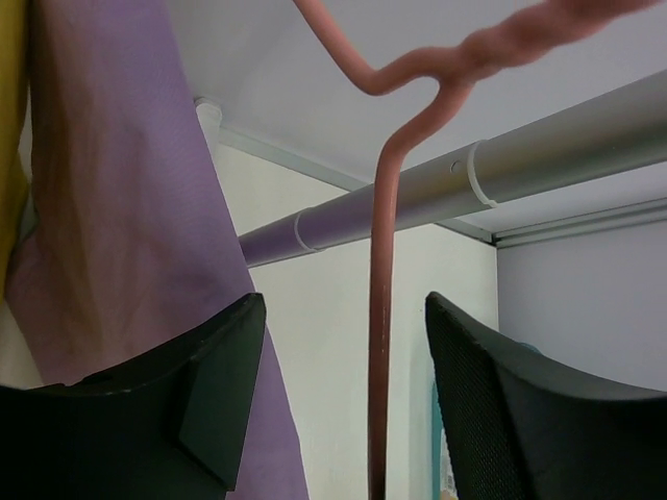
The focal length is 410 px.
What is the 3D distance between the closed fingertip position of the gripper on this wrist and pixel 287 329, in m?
0.347

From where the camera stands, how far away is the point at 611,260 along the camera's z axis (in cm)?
68.5

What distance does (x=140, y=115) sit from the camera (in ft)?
0.512

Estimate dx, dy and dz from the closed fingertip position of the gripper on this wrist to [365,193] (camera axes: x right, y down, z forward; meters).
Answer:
(0.010, -0.043, 0.017)

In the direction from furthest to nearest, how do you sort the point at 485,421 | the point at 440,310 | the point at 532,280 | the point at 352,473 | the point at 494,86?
the point at 532,280
the point at 352,473
the point at 494,86
the point at 440,310
the point at 485,421

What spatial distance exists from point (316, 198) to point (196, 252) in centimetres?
39.2

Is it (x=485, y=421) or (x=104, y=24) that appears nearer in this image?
(x=485, y=421)

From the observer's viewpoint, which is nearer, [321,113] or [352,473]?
[321,113]

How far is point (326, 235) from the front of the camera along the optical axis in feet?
0.619

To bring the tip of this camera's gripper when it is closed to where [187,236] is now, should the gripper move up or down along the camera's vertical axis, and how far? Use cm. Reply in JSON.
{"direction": "up", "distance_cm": 2.4}

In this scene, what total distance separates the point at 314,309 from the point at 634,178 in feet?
1.576

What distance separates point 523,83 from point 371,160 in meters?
0.219

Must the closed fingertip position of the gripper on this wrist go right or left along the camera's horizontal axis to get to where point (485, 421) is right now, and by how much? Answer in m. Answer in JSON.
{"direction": "right", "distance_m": 0.030}

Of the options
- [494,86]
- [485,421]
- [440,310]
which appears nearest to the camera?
[485,421]

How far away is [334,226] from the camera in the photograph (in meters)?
0.182

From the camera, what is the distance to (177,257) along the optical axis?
0.520 feet

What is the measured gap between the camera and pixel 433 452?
591 millimetres

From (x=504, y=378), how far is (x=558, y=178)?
60 millimetres

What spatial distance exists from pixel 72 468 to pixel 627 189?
728 mm

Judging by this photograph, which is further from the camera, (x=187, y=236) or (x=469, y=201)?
(x=187, y=236)

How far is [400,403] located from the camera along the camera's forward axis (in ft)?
1.894

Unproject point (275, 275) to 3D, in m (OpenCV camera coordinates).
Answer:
(-0.075, 0.030, 0.484)

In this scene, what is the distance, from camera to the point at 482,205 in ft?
0.423

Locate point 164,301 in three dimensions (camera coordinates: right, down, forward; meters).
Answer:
(-0.071, 0.021, 0.164)

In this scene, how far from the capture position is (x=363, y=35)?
335 millimetres

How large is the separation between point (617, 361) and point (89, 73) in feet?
2.559

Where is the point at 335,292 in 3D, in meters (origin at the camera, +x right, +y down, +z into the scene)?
(-0.005, 0.054, 0.536)
